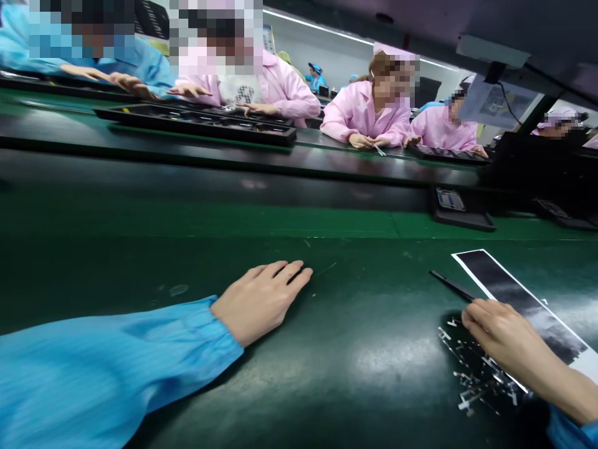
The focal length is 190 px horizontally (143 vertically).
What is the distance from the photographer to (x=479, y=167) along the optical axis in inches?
27.92

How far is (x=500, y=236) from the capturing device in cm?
29.9

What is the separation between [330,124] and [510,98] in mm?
757

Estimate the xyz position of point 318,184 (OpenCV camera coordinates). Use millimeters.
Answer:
(114, -331, 1292)

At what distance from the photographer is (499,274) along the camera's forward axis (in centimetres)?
22.7

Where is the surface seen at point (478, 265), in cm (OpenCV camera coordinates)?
(29.4, 9.8, 24.9)

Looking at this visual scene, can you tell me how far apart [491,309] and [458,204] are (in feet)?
1.285

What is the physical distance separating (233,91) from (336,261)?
1215 mm

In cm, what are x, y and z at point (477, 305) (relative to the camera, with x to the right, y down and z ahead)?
(18.9, 12.6, 16.2)

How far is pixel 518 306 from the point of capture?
182 millimetres

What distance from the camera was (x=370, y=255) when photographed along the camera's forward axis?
299 millimetres

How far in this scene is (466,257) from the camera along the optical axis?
0.874 ft

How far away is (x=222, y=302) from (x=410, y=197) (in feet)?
4.281

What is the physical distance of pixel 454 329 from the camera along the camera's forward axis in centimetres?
18.3

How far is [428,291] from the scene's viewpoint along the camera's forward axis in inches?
9.08

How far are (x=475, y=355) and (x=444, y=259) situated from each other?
169 mm

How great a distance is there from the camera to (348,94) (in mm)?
891

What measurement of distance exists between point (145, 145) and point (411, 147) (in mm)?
1237
